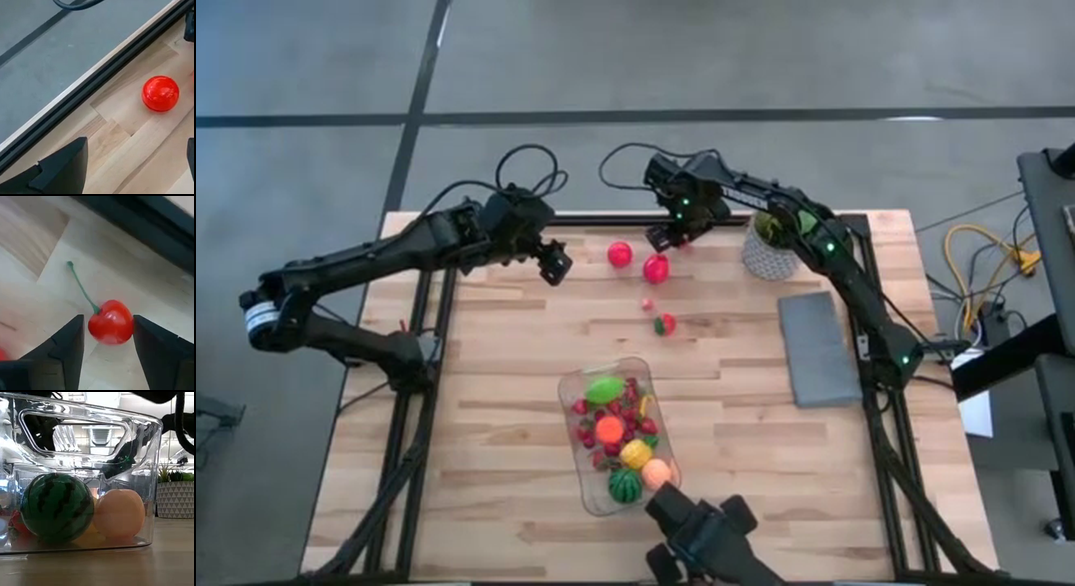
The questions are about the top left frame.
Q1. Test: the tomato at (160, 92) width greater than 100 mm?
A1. No

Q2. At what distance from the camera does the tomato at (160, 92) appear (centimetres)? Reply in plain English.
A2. Seen from the camera, the tomato at (160, 92) lies at a depth of 31 cm.

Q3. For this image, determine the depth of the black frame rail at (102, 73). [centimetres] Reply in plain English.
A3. The black frame rail at (102, 73) lies at roughly 37 cm from the camera.

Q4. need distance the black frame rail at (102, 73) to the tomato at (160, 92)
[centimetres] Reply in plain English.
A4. The estimated distance from the tomato at (160, 92) to the black frame rail at (102, 73) is 11 cm.

